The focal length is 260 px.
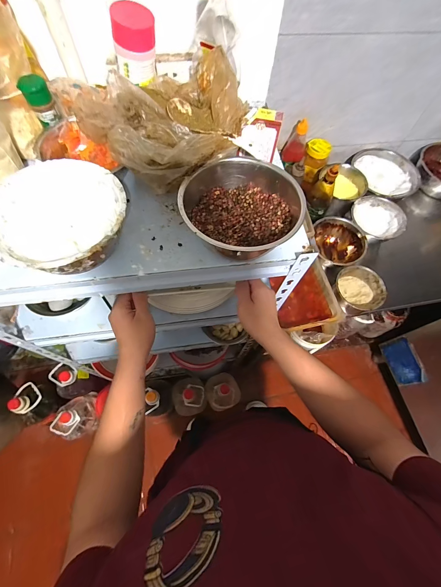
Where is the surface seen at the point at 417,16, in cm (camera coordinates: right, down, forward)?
(48.8, -68.7, 64.9)

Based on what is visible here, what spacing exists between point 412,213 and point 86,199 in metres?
1.153

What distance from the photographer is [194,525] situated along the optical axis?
237 mm

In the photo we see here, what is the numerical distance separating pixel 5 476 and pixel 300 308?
1.609 m

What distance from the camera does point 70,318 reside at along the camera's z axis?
58.7cm

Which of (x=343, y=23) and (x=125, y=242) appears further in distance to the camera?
(x=343, y=23)

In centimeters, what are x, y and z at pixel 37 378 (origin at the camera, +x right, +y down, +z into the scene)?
(-100.4, 46.9, 144.1)

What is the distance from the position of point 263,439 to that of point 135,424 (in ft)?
0.640

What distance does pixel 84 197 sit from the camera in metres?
0.374

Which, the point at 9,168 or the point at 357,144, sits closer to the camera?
the point at 9,168

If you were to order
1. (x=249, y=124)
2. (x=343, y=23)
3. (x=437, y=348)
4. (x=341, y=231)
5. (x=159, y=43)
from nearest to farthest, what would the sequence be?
(x=249, y=124) < (x=159, y=43) < (x=343, y=23) < (x=341, y=231) < (x=437, y=348)

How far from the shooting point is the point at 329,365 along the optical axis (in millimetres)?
1556

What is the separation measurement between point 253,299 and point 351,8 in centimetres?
73.8

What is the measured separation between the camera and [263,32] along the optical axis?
0.509m

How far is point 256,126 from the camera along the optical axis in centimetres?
37.5

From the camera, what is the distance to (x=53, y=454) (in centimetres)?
130.9

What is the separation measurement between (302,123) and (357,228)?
14.12 inches

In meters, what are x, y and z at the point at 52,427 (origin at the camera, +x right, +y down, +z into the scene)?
(-0.685, 0.547, 1.070)

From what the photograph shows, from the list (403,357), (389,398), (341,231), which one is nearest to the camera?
(341,231)

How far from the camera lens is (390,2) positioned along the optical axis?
2.017 ft

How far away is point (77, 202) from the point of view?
0.373 metres

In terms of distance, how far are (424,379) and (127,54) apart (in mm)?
1476

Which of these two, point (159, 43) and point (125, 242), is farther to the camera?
point (159, 43)
